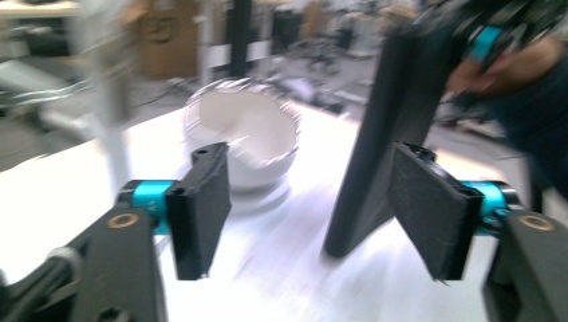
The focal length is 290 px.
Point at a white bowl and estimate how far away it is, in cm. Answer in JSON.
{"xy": [239, 114], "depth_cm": 35.7}
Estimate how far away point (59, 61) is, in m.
1.011
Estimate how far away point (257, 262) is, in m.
0.271
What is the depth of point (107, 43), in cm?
16.7
